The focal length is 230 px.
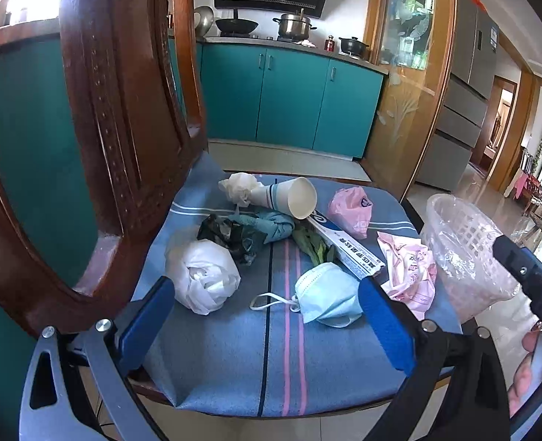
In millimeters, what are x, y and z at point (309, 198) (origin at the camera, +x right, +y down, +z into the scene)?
(51, -30, 297)

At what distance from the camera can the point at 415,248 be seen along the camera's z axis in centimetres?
26.5

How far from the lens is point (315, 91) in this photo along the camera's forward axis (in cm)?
133.9

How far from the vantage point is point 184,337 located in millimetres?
189

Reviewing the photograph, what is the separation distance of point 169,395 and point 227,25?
5.927 ft

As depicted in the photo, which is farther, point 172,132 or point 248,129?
point 248,129

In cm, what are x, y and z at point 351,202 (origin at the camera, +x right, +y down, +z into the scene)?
(11.3, -2.5, 30.2)

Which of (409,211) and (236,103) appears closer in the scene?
(409,211)

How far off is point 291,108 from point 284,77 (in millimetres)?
228

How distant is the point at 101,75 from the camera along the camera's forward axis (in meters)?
0.107

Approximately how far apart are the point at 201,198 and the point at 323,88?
1.365 m

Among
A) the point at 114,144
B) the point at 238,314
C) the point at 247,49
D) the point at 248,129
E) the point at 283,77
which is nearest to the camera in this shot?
the point at 114,144

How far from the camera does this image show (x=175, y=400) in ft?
0.422

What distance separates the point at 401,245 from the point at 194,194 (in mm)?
336

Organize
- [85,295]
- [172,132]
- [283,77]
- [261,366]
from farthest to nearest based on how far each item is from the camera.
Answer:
[283,77] → [172,132] → [261,366] → [85,295]

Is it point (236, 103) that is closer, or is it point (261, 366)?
point (261, 366)

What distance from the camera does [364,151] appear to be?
1643 mm

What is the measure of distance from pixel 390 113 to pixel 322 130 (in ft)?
1.695

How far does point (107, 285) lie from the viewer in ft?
0.420

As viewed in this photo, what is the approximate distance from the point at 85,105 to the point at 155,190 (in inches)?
4.85

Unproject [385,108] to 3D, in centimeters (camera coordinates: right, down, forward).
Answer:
(81.2, -77.7, 130.7)

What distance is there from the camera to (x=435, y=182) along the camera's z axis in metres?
1.589

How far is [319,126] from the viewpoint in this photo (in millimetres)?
1504
